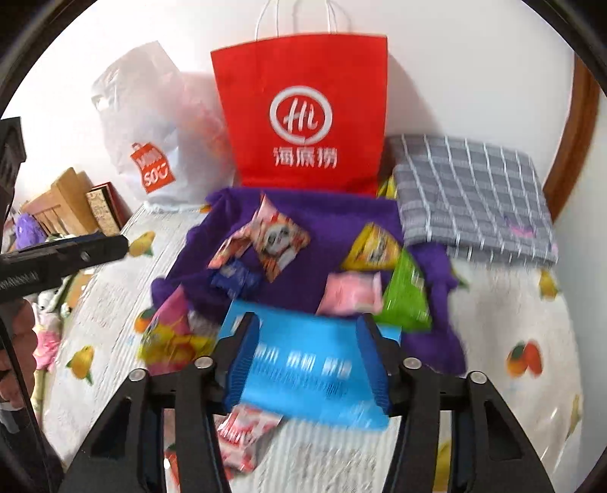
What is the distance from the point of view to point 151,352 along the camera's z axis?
17.4 centimetres

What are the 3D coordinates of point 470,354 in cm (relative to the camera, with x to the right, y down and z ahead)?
(18.6, 11.1, 20.5)

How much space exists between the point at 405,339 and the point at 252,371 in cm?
14.0

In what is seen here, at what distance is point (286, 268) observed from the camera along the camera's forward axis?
29.8cm

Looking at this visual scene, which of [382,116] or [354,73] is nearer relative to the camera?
[354,73]

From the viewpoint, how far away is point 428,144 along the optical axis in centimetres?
34.2

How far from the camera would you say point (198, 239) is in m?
0.306

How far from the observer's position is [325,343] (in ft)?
0.581

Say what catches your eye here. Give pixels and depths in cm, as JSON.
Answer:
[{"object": "folded grey checked cloth", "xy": [474, 197], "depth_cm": 29.6}, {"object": "red paper bag", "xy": [303, 113], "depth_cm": 26.5}, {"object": "blue packet", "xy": [303, 360], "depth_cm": 16.9}, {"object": "purple cloth", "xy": [334, 220], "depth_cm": 34.7}, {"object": "white plastic bag", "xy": [151, 132], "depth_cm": 25.8}]

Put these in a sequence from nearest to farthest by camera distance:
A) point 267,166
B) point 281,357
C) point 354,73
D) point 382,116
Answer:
point 281,357, point 354,73, point 382,116, point 267,166

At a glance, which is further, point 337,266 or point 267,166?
point 267,166

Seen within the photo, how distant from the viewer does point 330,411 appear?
0.470ft

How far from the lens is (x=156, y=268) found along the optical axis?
1.031 feet

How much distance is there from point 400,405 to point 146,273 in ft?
1.243

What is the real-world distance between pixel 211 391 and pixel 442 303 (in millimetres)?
234

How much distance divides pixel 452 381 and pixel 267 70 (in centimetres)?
33.5

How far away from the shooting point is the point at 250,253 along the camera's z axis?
1.033 feet

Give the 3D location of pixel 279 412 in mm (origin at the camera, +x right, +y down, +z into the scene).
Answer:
(-22, 117, 149)
